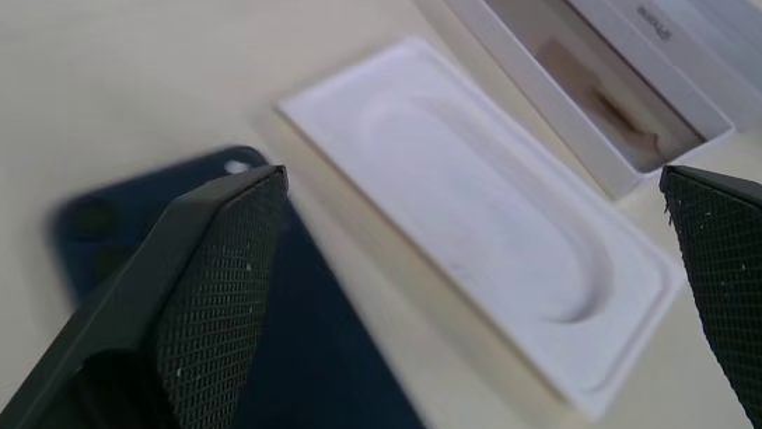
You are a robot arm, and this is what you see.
Looking at a transparency of this image from its reverse side, is the moulded white plastic insert to the left or right?
=> left
Would a person facing the camera need to reach to their right to get the moulded white plastic insert?
=> no
Is the strip of image to the left of the white box at (608, 154) wider than the strip to its right?
=> yes
